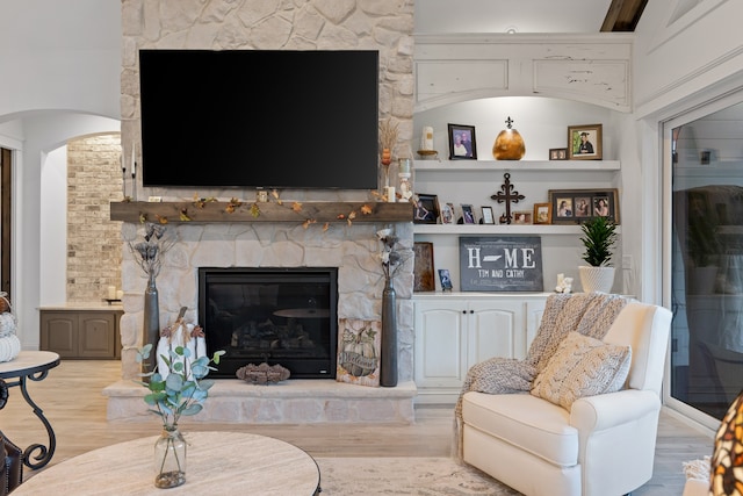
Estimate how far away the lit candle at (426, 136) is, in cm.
488.7
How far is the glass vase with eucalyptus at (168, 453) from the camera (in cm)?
210.4
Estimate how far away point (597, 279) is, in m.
4.484
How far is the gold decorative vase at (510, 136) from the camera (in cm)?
487.9
